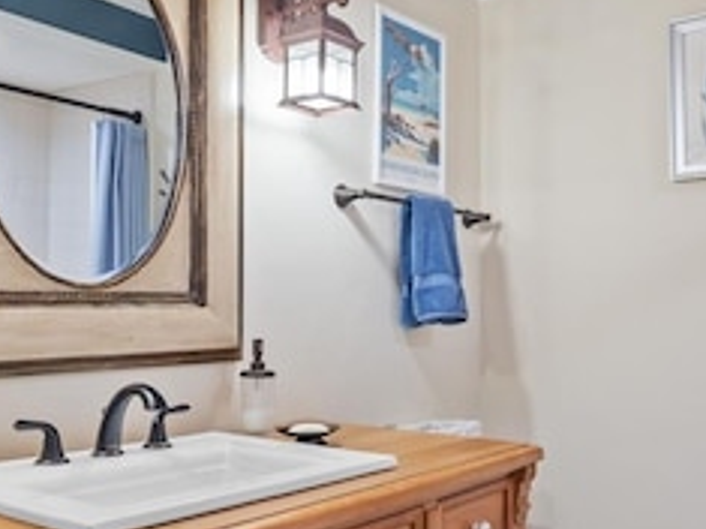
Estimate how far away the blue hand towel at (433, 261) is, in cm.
243.6
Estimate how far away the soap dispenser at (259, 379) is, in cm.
193.5
